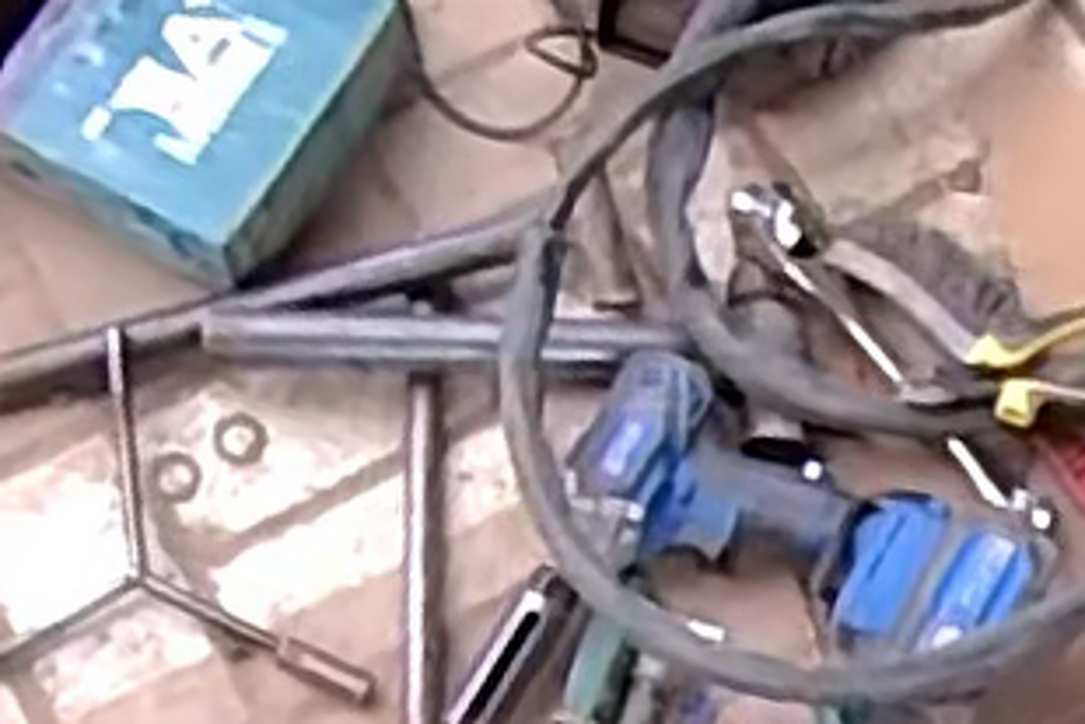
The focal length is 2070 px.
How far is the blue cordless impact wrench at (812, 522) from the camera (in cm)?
103.2
